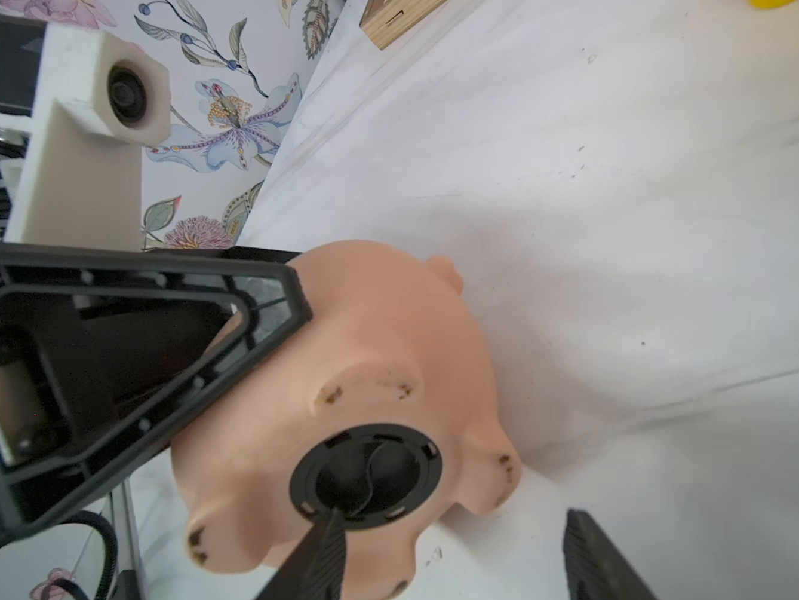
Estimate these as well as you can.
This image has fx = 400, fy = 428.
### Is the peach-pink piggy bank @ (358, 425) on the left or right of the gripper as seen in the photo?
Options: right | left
left

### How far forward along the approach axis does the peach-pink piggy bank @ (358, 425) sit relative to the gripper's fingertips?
18 mm

